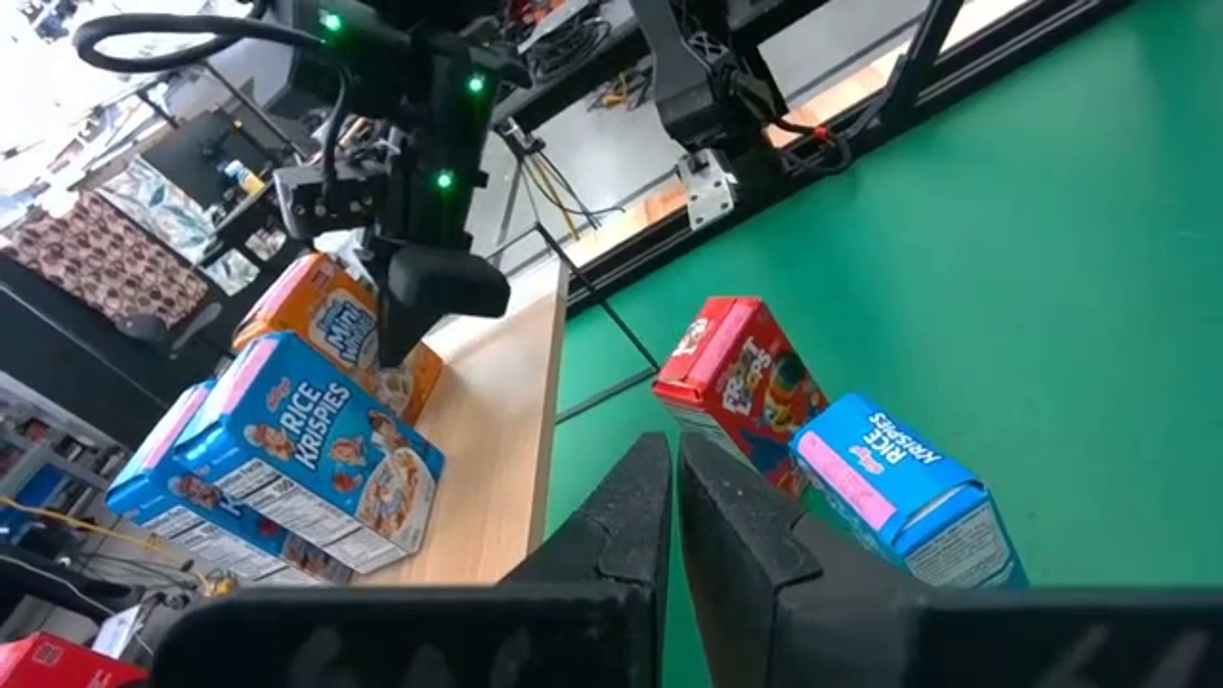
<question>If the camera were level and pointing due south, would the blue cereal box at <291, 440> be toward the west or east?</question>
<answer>East.</answer>
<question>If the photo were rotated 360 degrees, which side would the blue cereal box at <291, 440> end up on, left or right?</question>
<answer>Left.</answer>
